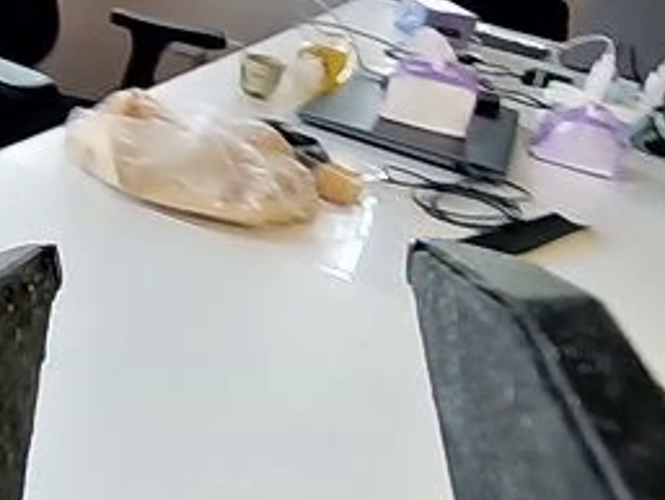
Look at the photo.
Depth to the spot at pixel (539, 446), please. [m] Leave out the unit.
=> 0.069
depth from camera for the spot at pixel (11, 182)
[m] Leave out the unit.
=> 0.530
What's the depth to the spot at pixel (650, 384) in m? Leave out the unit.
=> 0.068
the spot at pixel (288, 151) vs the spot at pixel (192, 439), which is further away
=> spot at pixel (288, 151)
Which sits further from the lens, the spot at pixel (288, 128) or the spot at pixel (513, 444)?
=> spot at pixel (288, 128)
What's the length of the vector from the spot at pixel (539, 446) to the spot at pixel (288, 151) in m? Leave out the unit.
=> 0.598
